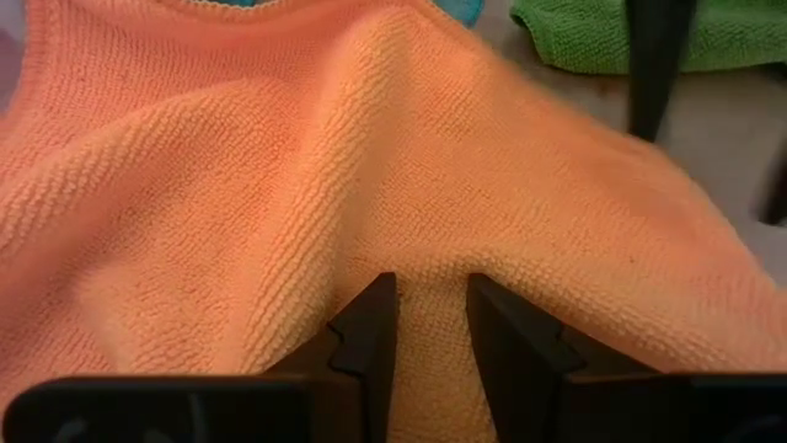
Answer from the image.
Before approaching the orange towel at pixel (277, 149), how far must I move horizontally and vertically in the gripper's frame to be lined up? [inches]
Left by 1.8in / up by 1.4in
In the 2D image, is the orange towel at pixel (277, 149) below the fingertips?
No
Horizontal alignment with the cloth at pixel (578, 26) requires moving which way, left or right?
Right
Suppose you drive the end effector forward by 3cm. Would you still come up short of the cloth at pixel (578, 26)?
Yes
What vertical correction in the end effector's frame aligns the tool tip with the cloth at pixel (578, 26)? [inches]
Up by 2.9in
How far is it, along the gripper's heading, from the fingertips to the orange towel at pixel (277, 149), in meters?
0.020m
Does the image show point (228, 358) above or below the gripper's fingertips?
Below
